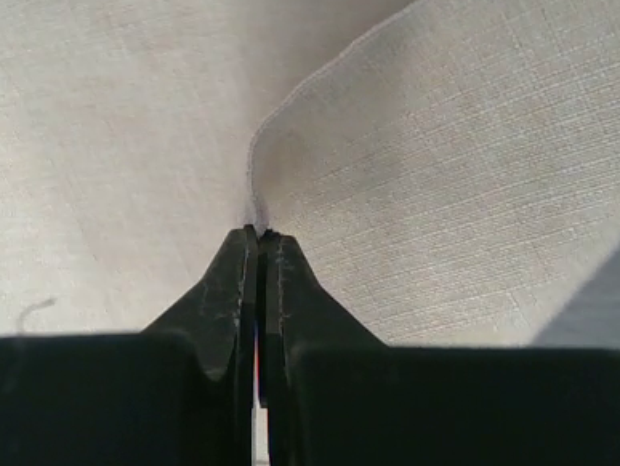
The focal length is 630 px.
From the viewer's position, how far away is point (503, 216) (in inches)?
5.53

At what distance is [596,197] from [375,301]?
5.6 centimetres

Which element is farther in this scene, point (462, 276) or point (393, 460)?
point (462, 276)

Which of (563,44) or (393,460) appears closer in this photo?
(393,460)

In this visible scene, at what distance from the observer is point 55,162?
191mm

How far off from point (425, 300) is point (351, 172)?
0.04 metres

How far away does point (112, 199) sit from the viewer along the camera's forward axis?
19.4cm

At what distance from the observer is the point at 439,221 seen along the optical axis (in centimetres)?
14.4

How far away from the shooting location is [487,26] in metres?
0.12

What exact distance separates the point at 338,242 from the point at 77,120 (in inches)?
3.45

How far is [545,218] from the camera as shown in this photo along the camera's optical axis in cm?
13.9

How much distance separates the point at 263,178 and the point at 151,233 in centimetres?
6.6

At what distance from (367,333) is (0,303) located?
0.20m

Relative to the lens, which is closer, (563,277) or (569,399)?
(569,399)

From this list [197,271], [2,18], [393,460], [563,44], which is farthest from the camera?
[197,271]

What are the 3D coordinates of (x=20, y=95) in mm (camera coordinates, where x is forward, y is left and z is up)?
(180, 87, 41)

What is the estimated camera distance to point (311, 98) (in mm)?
135

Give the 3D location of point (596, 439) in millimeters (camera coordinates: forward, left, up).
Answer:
(33, -14, -10)

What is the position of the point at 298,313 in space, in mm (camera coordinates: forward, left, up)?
(95, 2, -12)

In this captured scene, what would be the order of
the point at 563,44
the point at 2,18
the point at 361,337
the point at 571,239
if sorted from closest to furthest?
the point at 361,337
the point at 563,44
the point at 571,239
the point at 2,18

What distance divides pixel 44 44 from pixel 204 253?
0.08 meters

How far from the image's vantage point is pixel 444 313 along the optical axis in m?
0.16

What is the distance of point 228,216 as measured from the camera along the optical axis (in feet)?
0.61
